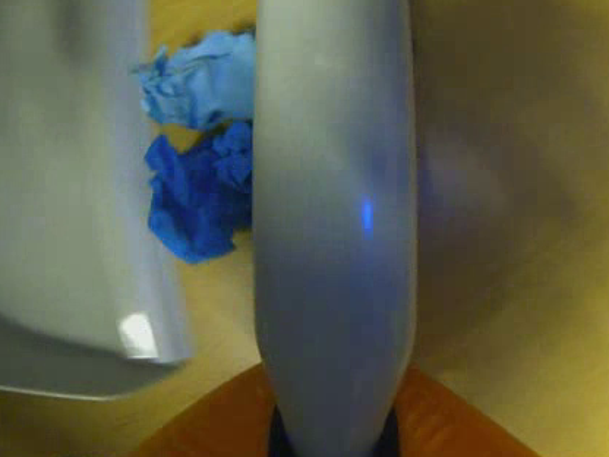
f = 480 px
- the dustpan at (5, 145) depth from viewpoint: 16.5 centimeters
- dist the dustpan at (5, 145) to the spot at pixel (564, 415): 26.8 centimeters
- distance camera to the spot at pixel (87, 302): 17.7 centimeters
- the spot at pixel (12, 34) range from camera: 15.2 centimeters
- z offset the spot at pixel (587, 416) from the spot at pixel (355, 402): 6.9 centimeters
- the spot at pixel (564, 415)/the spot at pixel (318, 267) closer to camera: the spot at pixel (318, 267)
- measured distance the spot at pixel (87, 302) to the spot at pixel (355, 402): 12.9 centimeters
